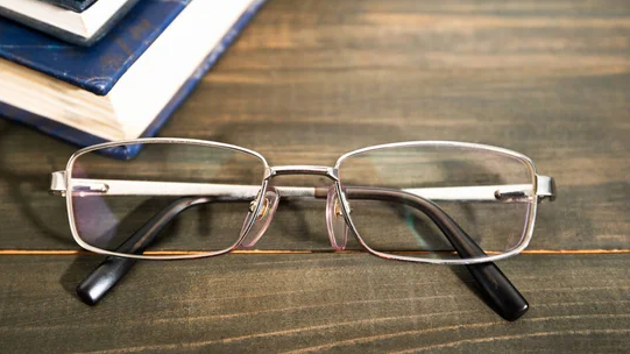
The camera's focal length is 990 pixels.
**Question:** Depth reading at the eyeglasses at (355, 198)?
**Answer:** 0.272 m.

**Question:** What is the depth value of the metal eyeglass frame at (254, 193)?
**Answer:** 0.273 m.

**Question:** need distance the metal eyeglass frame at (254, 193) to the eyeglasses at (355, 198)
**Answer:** 0.028 m.

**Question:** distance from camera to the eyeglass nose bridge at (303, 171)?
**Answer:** 0.268 m.

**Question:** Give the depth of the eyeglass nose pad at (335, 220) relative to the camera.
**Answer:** 0.266 m.

